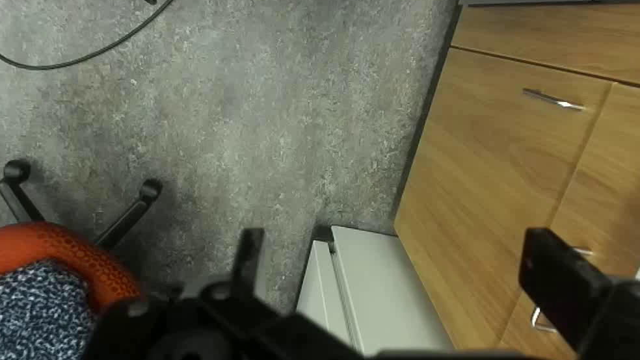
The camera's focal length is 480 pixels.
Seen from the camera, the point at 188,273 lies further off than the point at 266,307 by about 1273mm.
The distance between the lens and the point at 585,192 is 554mm.
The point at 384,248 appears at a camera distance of 1230mm.
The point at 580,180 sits 567mm from the camera.
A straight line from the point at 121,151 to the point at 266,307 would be 1254mm long.
